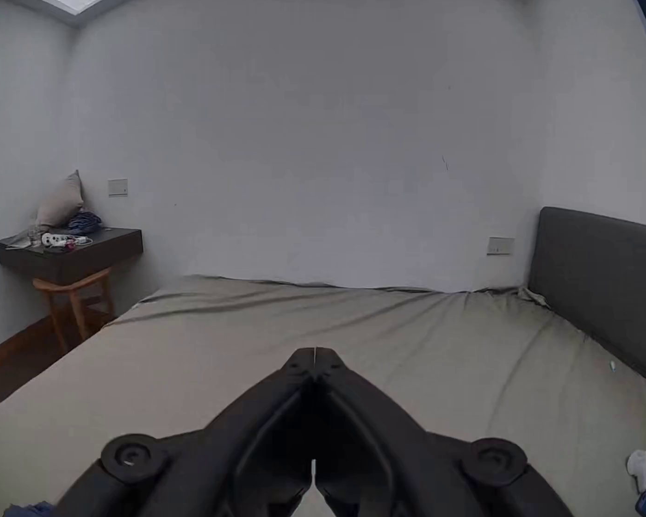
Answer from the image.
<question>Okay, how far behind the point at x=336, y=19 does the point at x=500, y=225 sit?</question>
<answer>roughly 270 millimeters</answer>
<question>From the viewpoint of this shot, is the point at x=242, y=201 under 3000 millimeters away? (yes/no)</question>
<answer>yes</answer>
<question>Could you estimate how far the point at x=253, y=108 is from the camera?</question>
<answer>roughly 1074 millimeters</answer>
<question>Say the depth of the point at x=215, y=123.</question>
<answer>roughly 1096 millimeters</answer>
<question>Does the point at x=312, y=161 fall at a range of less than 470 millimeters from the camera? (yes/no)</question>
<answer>no</answer>
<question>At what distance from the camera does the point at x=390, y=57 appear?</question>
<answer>roughly 982 millimeters</answer>
